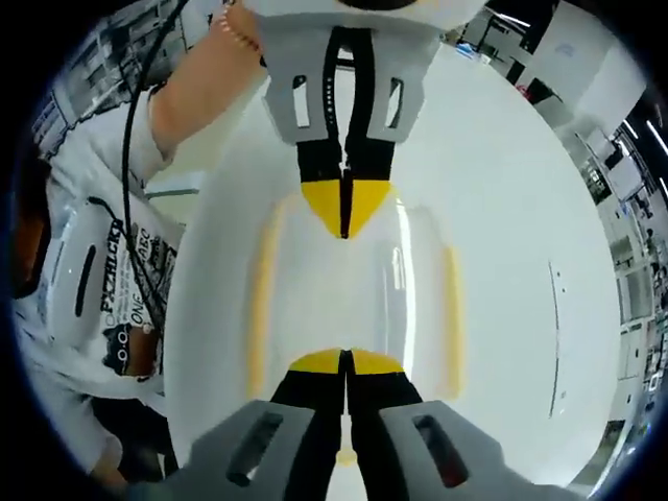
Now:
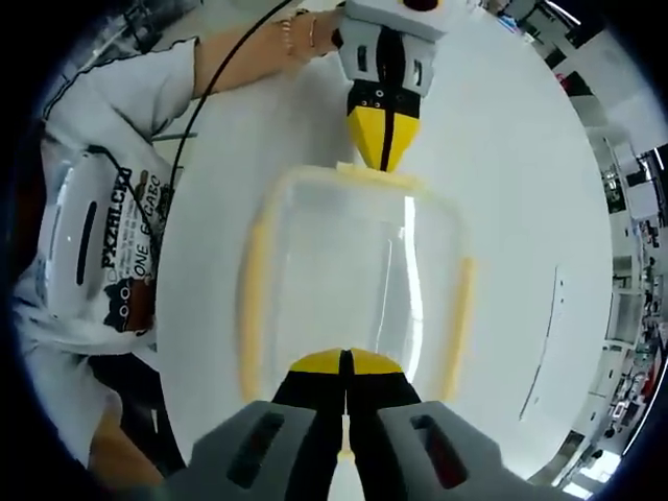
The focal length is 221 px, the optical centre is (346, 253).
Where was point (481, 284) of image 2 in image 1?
[479, 279]
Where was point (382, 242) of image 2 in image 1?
[373, 253]
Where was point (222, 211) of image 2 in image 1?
[224, 241]
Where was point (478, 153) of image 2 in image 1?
[450, 163]
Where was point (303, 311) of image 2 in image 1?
[306, 326]
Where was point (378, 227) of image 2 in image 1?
[367, 239]
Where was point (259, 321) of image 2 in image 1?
[264, 341]
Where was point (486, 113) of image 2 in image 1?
[452, 127]
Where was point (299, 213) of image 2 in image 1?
[293, 236]
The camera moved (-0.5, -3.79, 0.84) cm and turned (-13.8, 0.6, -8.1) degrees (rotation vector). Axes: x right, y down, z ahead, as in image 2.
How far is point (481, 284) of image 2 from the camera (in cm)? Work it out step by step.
Match in image 1: (479, 279)
Lens distortion: too large to triangulate
Depth by eye ≈ 21.5 cm
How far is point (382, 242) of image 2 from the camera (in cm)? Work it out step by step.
Match in image 1: (373, 253)
Lens distortion: small
With the camera's turn undone = (373, 253) rotated by (13.8, -0.6, 8.1) degrees = (375, 203)
Disparity in y = 203 − 242 = -39 px
Pixels from centre = 203 − 253 = -50 px
Depth = (focal length × move down − pixels from centre × move ahead) / disparity = (221 × (-3.79) − (-50) × 0.84) / (-39) = (-837.59 − (-42)) / (-39) = -795.59 / (-39) = 20.4 cm
